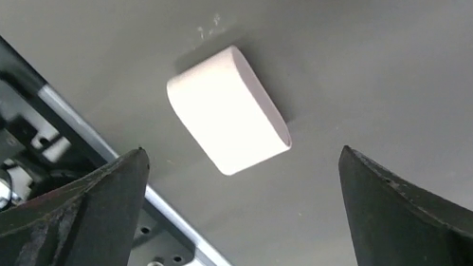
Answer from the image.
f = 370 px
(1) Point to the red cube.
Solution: not found
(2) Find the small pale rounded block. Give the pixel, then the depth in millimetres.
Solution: (228, 109), 205 millimeters
